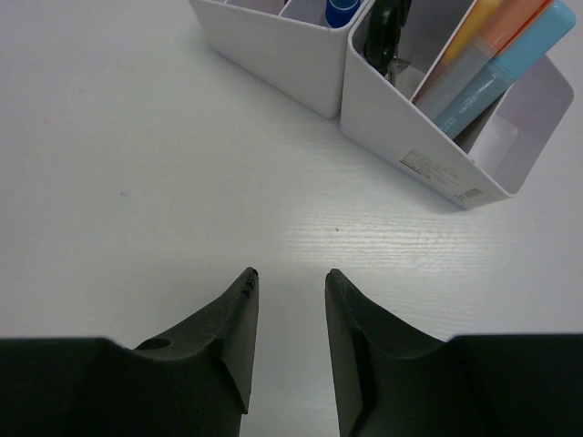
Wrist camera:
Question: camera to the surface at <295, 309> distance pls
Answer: Roughly 31.1 cm.

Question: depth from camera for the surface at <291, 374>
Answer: Roughly 30.5 cm.

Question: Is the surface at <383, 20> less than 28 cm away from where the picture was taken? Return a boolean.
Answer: true

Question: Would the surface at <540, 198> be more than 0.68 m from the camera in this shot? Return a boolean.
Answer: false

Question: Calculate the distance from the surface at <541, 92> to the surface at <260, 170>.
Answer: Around 23.2 cm.

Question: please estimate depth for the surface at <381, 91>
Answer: Maybe 21.8 cm.

